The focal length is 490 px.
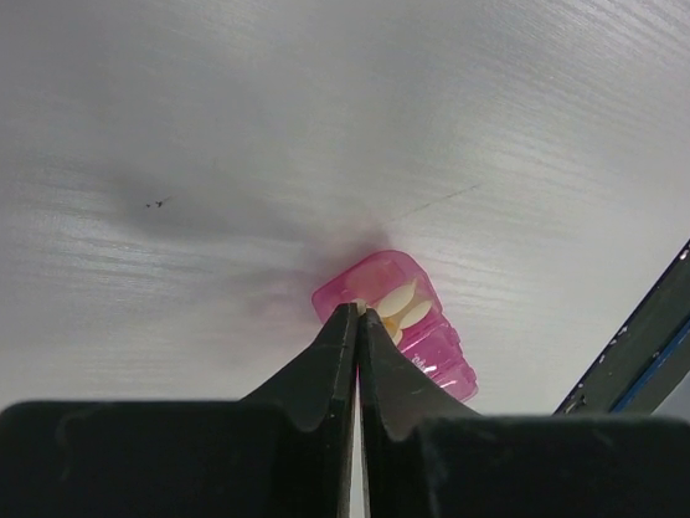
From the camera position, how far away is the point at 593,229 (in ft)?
0.719

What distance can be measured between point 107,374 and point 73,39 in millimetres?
103

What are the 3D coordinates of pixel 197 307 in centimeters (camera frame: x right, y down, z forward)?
(-4.8, 1.6, 15.8)

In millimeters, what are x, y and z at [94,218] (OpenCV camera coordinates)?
(-66, -11, 129)

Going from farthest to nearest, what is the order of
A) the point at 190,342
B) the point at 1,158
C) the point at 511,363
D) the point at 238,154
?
the point at 511,363, the point at 190,342, the point at 238,154, the point at 1,158

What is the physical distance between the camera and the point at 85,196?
0.125m

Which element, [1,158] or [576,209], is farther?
[576,209]

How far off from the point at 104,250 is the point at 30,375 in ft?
0.165

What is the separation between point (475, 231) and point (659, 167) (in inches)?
3.82

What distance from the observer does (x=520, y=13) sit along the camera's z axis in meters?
0.143

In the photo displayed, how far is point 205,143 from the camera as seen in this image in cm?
12.9

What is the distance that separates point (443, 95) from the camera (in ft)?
0.488

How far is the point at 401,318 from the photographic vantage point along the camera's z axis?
17.0cm

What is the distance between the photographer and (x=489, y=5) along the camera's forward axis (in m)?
0.138

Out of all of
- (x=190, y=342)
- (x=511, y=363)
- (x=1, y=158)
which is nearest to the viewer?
(x=1, y=158)

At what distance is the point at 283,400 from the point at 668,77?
193 millimetres

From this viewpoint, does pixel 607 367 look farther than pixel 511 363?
Yes

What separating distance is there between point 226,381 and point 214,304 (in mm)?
39

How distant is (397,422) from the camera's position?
0.222 feet

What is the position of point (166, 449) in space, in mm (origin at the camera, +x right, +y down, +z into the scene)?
(-12, 13, 32)

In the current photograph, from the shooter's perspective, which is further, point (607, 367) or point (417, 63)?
point (607, 367)

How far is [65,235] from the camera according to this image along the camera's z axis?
0.421ft
